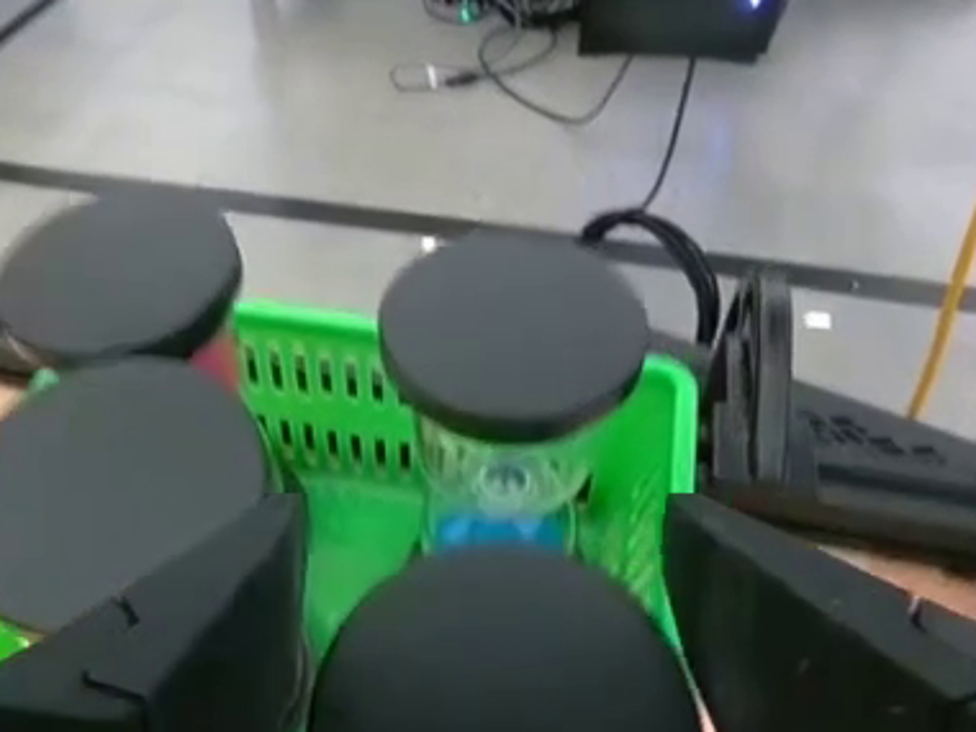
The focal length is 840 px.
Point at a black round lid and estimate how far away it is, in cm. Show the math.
Position in the image: (514, 324)
Endpoints: (381, 337), (648, 337)
Size in the image = 648 - 381 = 267 px
Real size ≈ 4.7 cm
Distance from the camera = focal length * real size / size in the image = 840 * 4.7 / 267 = 14.8 cm
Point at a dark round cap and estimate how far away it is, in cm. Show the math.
Position in the image: (504, 725)
Endpoints: (317, 694), (692, 694)
Size in the image = 692 - 317 = 375 px
Real size ≈ 3.7 cm
Distance from the camera = focal length * real size / size in the image = 840 * 3.7 / 375 = 8.3 cm
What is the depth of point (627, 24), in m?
2.01
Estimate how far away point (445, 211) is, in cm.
170.0
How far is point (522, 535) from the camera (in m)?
0.17
